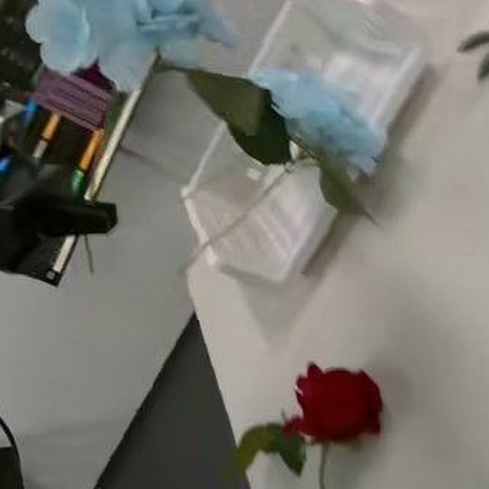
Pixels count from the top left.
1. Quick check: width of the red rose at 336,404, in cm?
Looks like 7.9 cm.
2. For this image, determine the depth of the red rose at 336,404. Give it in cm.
The depth is 50.7 cm.
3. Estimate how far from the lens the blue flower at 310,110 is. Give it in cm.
It's about 61.2 cm away.
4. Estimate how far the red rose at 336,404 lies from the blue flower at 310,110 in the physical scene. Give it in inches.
Close to 11.7 in.
